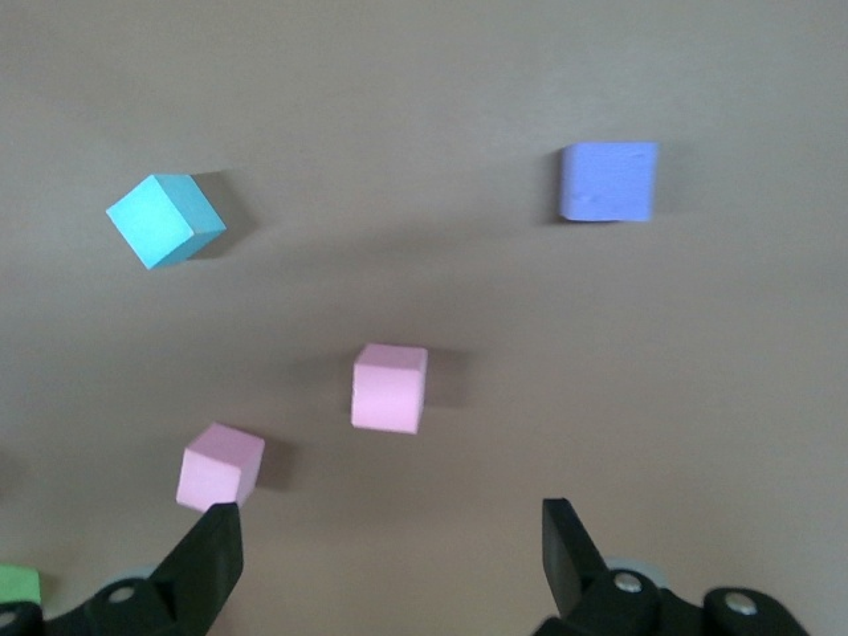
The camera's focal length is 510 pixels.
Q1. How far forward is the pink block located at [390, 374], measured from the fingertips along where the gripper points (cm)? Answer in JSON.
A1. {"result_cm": 29.2}

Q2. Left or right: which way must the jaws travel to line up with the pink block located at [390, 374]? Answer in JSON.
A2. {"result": "left"}

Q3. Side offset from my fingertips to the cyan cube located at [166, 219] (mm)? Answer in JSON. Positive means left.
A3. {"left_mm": 213}

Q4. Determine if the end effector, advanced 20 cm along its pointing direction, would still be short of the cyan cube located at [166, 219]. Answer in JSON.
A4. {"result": true}

